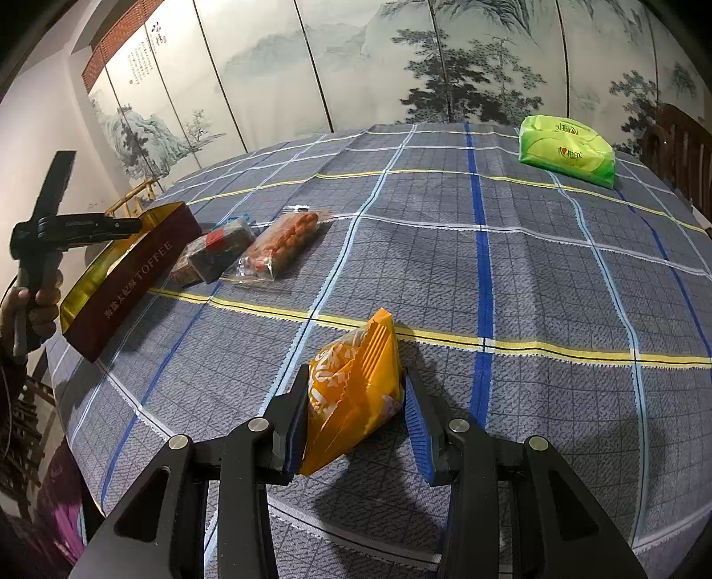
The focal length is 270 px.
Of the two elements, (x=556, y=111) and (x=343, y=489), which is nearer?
(x=343, y=489)

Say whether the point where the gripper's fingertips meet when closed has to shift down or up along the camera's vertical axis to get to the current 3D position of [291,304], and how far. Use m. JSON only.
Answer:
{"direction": "up", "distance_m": 0.034}

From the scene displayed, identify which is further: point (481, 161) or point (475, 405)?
point (481, 161)

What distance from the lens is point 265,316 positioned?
0.181 m

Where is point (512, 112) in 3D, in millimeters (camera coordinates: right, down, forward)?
(569, -694, 702)

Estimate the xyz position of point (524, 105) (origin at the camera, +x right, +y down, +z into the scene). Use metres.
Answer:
(0.612, -0.717, 0.665)

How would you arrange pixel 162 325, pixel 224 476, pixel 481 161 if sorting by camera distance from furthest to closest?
pixel 481 161
pixel 162 325
pixel 224 476

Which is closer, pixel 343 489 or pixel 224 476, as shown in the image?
pixel 224 476

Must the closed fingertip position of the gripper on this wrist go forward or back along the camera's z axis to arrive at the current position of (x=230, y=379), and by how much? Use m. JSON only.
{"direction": "forward", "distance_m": 0.021}

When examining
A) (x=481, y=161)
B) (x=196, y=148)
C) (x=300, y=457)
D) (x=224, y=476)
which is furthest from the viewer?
(x=196, y=148)

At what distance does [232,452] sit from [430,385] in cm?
9.3

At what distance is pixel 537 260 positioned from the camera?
161 millimetres

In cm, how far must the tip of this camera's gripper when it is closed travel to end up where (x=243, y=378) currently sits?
7.2

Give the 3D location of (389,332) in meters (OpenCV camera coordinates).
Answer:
(0.014, 0.014, 0.119)

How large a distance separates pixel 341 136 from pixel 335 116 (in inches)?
24.67

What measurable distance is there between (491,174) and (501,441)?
0.931 ft

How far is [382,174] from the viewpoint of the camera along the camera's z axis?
0.302 m

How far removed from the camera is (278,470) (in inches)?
2.51

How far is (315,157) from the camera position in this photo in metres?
0.415

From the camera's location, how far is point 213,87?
0.904 meters

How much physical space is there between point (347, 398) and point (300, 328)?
7.8 cm

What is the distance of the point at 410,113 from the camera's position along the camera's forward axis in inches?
33.14

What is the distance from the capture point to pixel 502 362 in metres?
0.122

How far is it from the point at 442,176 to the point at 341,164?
0.517ft

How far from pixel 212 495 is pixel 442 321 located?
0.157 metres

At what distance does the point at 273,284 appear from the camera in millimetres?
202

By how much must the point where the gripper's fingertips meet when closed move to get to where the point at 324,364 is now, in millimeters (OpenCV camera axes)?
(-14, -12, -25)
